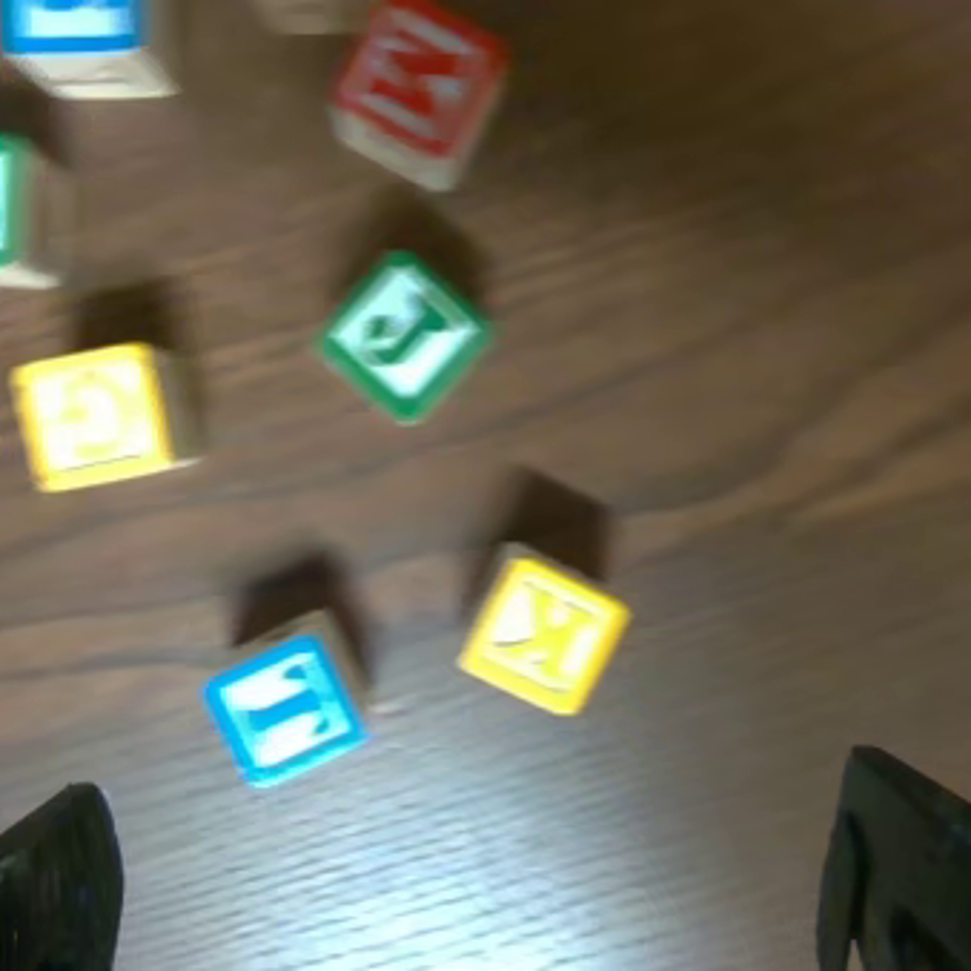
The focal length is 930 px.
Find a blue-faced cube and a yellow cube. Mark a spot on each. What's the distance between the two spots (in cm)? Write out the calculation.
Blue-faced cube: at (279, 700), depth ~ 22.3 cm
Yellow cube: at (554, 620), depth ~ 22.2 cm
Difference in the image plane ~ 6.8 cm
Depth difference = 22.3 - 22.2 = 0.1 cm
Straight-line distance = sqrt(difference in the image plane**2 + depth difference**2) = sqrt(6.8**2 + 0.1**2) = 6.8 cm
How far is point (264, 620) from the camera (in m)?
0.25
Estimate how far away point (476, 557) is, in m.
0.25
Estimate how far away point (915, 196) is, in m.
0.24
